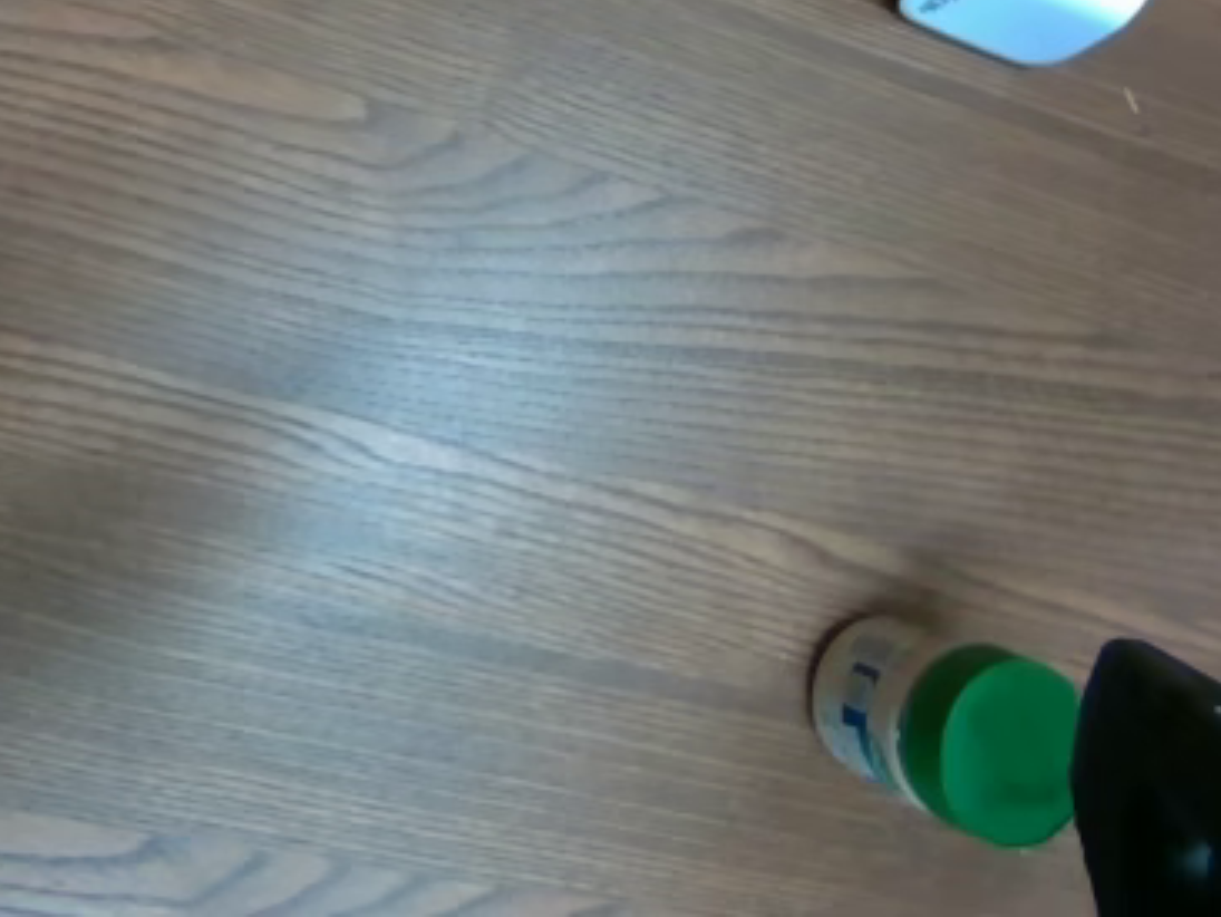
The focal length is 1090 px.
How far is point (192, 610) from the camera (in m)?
0.397
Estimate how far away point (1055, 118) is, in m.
0.508
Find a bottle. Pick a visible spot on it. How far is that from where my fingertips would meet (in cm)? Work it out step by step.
Where the fingertips would meet: pixel (454, 703), depth: about 9.5 cm
Bottle: pixel (945, 714), depth: about 37.2 cm
Forward = object depth - fingertip depth = 37.2 - 9.5 = 27.7 cm
Right of the fingertips: about 16.6 cm
Down from the fingertips: about 10.3 cm
Straight-line distance = sqrt(forward^2 + right^2 + down^2) = sqrt(27.7^2 + 16.6^2 + 10.3^2) = 33.9 cm
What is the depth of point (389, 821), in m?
0.409
